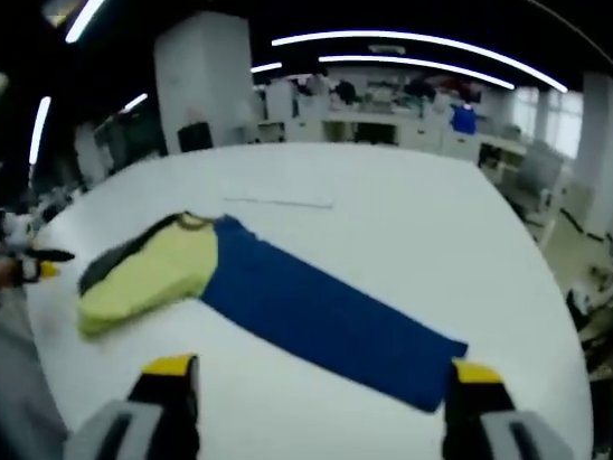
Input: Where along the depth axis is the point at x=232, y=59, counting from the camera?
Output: 2.45 m
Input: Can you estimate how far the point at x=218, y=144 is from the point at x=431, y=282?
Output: 2.95 m
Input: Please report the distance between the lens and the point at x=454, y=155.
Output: 1.83 m
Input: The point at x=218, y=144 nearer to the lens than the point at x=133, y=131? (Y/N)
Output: Y
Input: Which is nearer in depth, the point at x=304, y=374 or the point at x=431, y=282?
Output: the point at x=304, y=374
